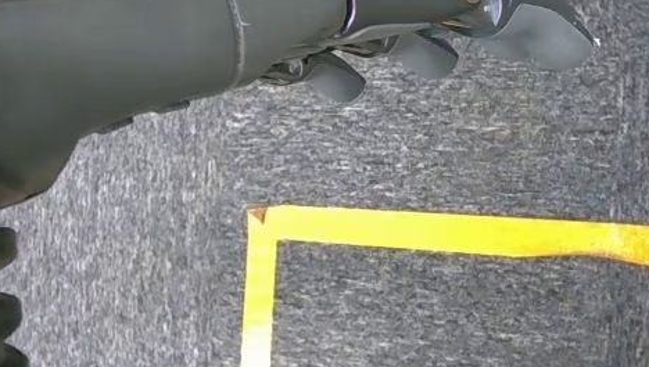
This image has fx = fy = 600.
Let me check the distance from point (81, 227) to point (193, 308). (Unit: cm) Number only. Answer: 20.3
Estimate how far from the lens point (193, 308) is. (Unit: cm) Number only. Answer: 78.0
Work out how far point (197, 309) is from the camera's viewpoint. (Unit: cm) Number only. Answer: 77.7
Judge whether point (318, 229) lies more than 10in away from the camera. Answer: yes
